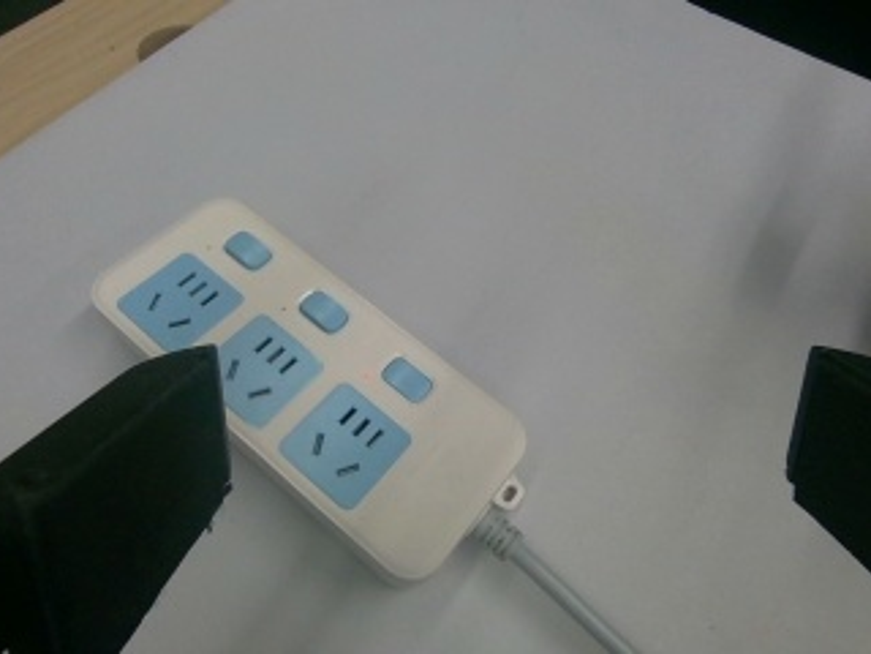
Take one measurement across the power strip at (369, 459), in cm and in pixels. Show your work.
Physical span ≈ 7.0 cm
Edges: (319, 514), (453, 370)
Span in pixels = √((453 − 319)² + (514 − 370)²) = 197 px
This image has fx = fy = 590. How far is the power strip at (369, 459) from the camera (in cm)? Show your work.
Depth = focal length × physical span / span in pixels = 590 × 7.0 / 197 = 21.0 cm
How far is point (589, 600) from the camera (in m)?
0.220
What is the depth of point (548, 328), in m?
0.274
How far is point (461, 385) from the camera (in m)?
0.223
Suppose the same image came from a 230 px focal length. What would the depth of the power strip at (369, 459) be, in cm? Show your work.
Depth = focal length × physical span / span in pixels = 230 × 7.0 / 197 = 8.2 cm
